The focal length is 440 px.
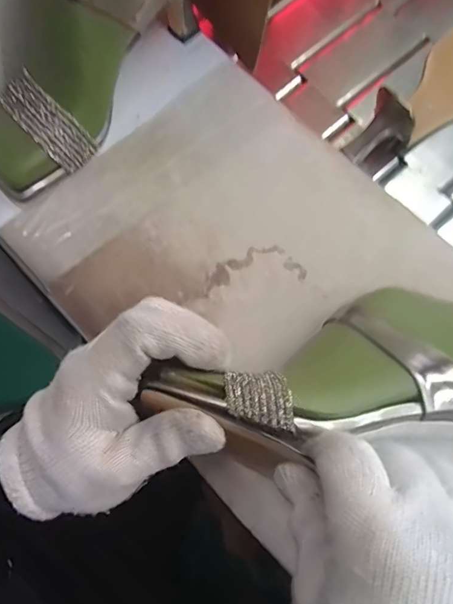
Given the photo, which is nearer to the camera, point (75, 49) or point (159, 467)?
point (159, 467)

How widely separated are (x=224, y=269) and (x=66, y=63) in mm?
180

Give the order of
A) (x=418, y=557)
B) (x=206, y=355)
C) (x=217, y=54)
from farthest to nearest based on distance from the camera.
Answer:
(x=217, y=54)
(x=206, y=355)
(x=418, y=557)

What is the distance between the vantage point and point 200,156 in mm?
376

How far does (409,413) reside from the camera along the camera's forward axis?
242 millimetres

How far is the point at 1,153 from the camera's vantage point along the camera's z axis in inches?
13.59

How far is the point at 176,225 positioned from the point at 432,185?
0.248 metres

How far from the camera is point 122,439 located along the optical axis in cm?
23.3

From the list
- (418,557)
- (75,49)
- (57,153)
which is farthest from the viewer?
(57,153)

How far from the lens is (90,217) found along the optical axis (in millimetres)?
355

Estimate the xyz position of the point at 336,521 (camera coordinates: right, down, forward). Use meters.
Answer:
(0.045, 0.089, 0.171)

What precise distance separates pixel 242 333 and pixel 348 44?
35.3cm

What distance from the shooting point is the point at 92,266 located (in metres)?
0.339

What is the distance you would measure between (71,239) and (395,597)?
309mm

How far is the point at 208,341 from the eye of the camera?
0.228m

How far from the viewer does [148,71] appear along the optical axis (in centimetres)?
40.4

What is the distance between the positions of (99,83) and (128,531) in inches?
17.41

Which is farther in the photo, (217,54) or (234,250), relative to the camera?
(217,54)

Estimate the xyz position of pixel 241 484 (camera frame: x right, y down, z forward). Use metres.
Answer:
(0.011, 0.125, 0.292)

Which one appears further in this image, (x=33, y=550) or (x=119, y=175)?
(x=33, y=550)

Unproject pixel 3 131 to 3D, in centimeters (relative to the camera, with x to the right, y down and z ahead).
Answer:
(-16.7, -12.5, 34.7)

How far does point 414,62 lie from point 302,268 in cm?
28.4

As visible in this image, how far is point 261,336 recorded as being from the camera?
320mm
